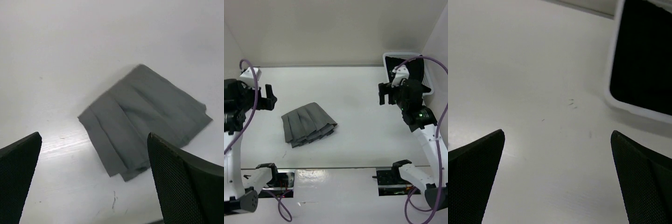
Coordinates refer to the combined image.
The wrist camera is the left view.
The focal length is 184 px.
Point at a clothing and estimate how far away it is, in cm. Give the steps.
Location: (147, 117)
Edges: (99, 155), (181, 90)
Span in pixels = sqrt((181 - 99)^2 + (155 - 90)^2) = 105 px
Physical span ≈ 26.1 cm
Depth = focal length * physical span / span in pixels = 184 * 26.1 / 105 = 45.7 cm
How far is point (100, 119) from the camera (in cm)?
43.3
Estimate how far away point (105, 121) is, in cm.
43.4
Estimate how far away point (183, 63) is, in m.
0.499
